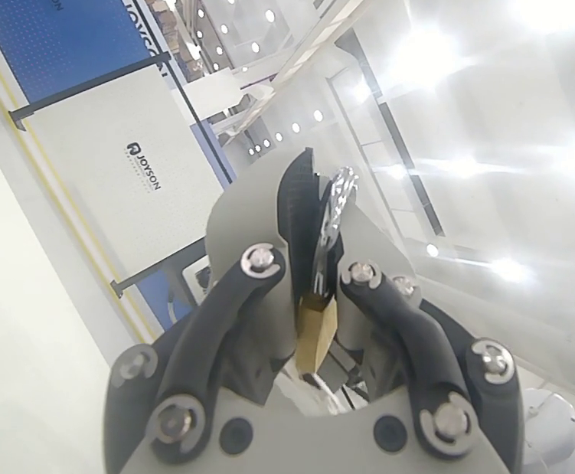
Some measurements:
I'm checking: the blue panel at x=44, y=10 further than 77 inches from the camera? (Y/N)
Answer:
Y
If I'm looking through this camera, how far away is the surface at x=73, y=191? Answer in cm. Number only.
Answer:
278.4
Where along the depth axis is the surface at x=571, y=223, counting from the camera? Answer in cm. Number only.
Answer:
412.3
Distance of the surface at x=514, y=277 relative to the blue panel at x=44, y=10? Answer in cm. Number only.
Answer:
623.7
